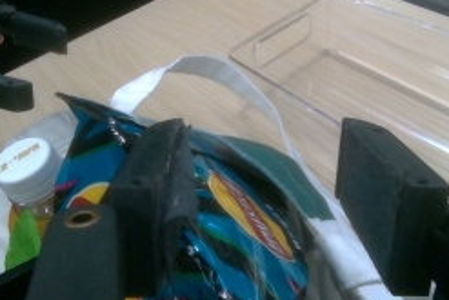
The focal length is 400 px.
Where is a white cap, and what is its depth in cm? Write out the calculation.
Pixel: (24, 168)
Edge pixels: (11, 146), (47, 194)
Size in the image = sqrt((47 - 11)**2 + (194 - 146)**2) = 60 px
Real size ~ 3.1 cm
Depth = focal length * real size / size in the image = 400 * 3.1 / 60 = 20.7 cm
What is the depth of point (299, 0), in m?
0.578
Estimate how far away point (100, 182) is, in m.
0.175
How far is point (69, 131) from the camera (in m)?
0.314
